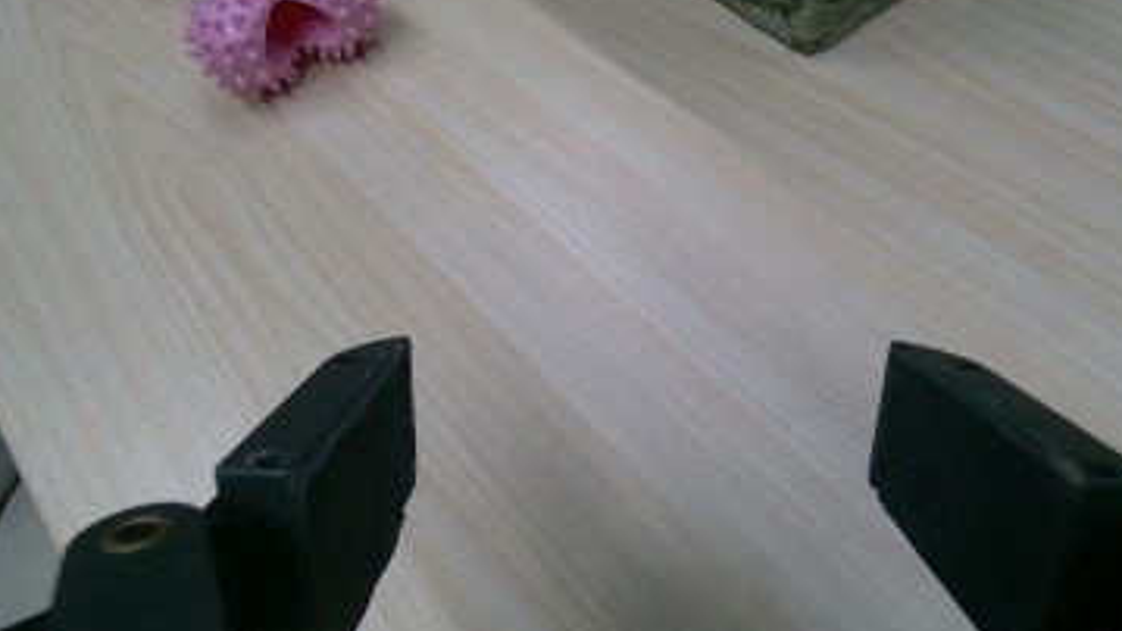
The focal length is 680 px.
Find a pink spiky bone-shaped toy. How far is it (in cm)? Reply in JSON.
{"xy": [285, 4], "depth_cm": 20.5}
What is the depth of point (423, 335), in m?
0.167
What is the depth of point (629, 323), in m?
0.163
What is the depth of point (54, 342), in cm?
17.6
